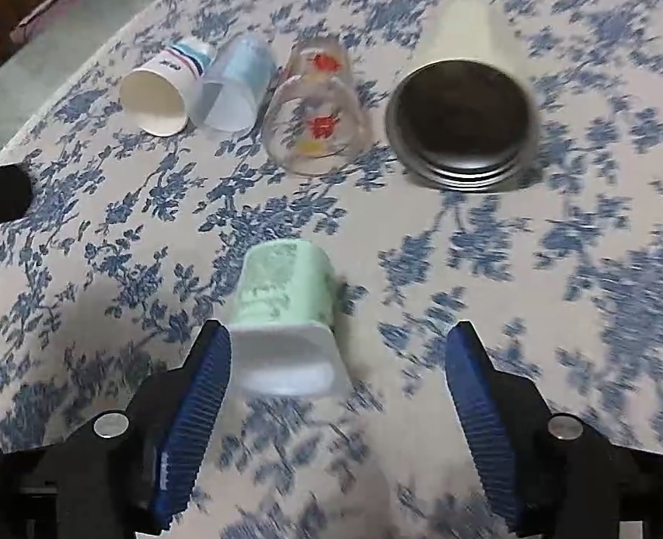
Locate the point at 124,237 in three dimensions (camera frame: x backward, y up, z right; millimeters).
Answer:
(-332, 21, -153)

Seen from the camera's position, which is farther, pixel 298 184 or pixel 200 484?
pixel 298 184

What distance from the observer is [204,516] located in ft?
0.678

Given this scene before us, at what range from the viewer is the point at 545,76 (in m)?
0.332

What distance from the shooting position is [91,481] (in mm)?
67

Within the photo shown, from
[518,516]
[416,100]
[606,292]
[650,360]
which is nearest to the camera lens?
[518,516]

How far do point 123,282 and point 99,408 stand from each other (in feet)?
0.297

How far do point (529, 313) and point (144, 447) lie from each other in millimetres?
203

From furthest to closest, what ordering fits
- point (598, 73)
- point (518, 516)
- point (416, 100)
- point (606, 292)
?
point (598, 73)
point (416, 100)
point (606, 292)
point (518, 516)

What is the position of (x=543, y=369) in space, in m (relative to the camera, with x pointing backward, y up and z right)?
(-0.212, -0.050, 0.101)

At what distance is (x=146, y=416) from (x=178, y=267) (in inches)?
8.77

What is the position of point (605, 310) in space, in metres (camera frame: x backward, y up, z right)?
(-0.219, -0.025, 0.141)

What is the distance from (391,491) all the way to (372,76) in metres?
0.317

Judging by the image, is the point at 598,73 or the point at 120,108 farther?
the point at 120,108

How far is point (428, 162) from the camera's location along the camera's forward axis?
286 mm

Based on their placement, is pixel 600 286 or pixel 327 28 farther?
pixel 327 28

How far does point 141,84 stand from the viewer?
363mm

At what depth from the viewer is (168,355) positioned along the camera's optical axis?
26.5 centimetres

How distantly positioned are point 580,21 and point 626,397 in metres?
0.362

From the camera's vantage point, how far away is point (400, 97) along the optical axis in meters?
0.249

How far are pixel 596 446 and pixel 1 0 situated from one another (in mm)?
2072

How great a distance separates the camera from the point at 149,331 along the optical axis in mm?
276

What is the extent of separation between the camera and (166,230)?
0.325 m
